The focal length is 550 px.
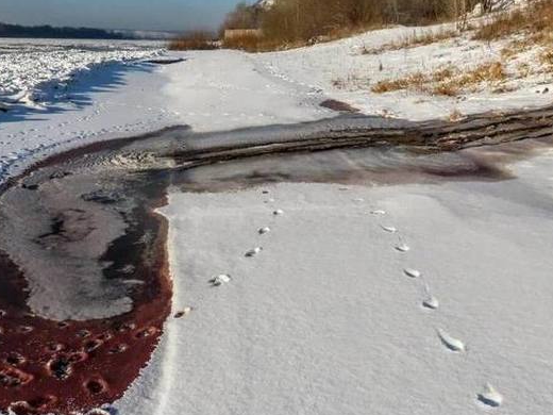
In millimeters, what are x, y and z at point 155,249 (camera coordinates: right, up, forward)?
(-741, -256, 3359)

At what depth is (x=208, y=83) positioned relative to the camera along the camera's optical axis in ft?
37.8

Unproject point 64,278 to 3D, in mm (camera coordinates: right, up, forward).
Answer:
(-1159, -385, 2974)

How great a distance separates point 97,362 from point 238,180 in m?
2.60

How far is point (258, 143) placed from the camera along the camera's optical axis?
600cm

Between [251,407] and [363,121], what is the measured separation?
5579mm

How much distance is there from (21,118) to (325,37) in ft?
69.2

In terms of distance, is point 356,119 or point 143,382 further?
point 356,119

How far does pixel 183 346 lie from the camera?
2216mm

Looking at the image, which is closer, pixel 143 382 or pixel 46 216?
pixel 143 382

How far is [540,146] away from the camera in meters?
5.18

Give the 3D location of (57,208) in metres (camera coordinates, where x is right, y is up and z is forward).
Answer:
(-1.66, 0.00, 4.11)

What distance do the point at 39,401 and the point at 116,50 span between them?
30979 millimetres

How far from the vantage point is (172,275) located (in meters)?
2.92

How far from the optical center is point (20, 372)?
210cm

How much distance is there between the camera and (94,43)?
4742 centimetres

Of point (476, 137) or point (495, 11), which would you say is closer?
point (476, 137)

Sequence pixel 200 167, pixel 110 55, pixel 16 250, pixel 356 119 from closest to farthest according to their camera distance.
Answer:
pixel 16 250, pixel 200 167, pixel 356 119, pixel 110 55

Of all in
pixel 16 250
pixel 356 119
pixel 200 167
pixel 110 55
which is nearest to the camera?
pixel 16 250

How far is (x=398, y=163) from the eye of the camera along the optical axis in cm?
494

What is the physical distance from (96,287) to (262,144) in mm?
3365

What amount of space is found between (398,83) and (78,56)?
14263 millimetres

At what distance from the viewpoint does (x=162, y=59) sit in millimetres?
21534
